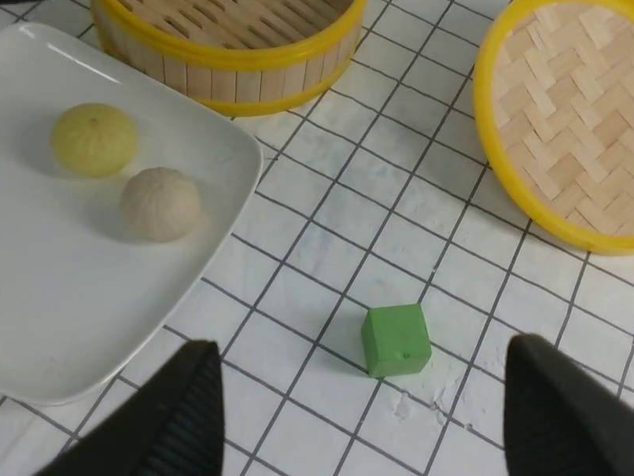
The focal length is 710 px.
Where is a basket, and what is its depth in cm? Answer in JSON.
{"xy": [245, 36], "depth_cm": 57.4}
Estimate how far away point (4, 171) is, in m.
0.501
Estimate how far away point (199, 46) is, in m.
0.512
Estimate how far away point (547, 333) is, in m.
0.500
